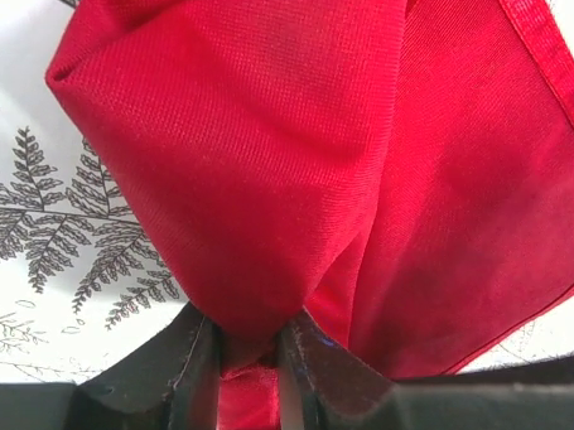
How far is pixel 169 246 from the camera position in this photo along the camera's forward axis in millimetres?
107

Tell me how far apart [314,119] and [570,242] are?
125mm

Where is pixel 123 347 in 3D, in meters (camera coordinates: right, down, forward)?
(-0.051, 0.042, 0.150)

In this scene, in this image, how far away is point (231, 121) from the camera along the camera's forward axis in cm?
9.4

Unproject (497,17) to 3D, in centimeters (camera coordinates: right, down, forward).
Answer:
(4.8, -4.5, 11.7)

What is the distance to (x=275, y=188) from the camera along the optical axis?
0.10 m

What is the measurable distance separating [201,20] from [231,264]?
0.05 meters

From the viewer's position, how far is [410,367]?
0.20m

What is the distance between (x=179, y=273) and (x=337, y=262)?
0.05m

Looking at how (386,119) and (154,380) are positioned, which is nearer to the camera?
(154,380)

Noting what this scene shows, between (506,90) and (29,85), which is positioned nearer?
(29,85)

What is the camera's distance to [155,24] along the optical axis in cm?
8.8

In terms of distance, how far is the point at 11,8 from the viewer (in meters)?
0.08

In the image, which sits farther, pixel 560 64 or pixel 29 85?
pixel 560 64

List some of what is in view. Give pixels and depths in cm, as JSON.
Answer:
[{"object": "napkin", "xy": [274, 162], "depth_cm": 9.9}]

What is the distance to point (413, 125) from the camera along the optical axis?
0.13m

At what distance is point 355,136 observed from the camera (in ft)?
0.34
